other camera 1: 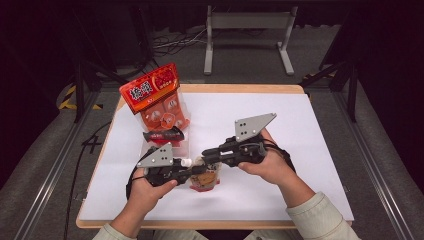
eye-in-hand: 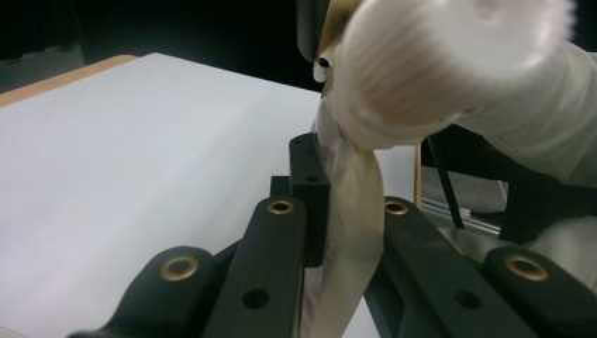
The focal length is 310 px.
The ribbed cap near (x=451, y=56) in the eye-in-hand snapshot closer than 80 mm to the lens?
yes

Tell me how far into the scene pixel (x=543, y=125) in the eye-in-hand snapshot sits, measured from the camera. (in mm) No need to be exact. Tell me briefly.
Roughly 293 mm from the viewpoint.

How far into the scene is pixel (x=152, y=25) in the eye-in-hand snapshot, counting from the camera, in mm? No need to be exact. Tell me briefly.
1196 mm.

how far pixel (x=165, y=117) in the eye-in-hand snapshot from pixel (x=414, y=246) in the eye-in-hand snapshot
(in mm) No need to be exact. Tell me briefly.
Approximately 409 mm.

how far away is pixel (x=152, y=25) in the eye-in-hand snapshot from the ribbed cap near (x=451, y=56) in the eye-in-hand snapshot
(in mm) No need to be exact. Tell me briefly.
Straight line: 1403 mm.

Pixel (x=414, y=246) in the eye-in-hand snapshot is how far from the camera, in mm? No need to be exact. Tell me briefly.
Maybe 65 mm.

